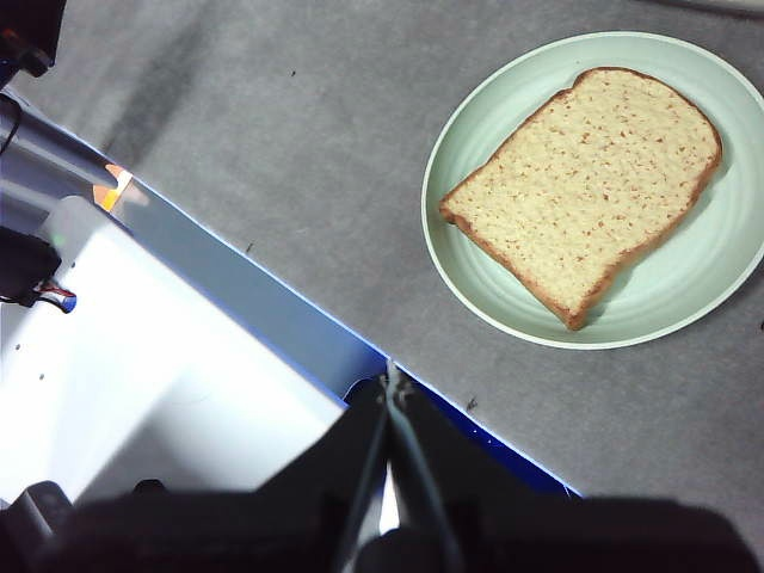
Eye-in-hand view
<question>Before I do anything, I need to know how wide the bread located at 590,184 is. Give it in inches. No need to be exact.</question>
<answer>About 6 inches, judging by the image.</answer>
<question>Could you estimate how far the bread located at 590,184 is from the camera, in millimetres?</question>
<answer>318 millimetres, roughly.</answer>
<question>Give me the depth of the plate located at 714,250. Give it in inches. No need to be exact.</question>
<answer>Its depth is about 12 inches.</answer>
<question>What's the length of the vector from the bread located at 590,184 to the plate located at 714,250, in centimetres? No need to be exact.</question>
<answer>About 8 centimetres apart.</answer>
